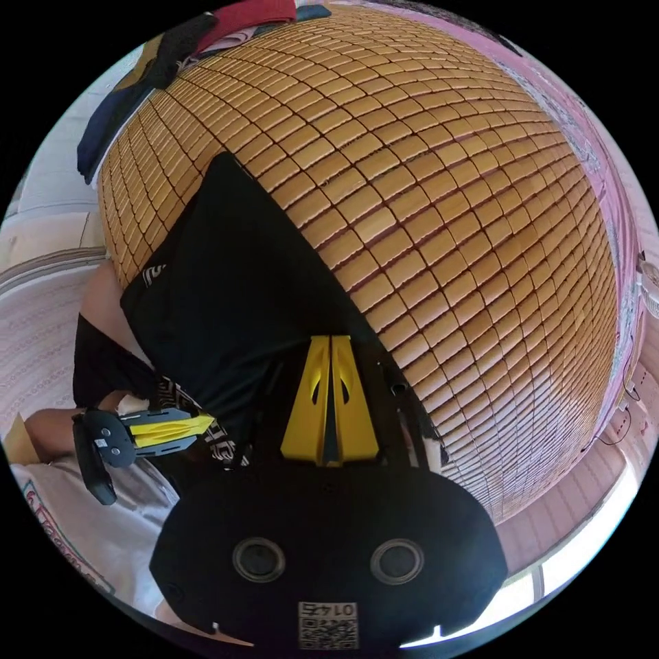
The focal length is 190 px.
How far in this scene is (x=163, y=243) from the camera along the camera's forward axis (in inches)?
5.80

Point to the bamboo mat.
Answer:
[446, 206]

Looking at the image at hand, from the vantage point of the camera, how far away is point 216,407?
20.1 centimetres
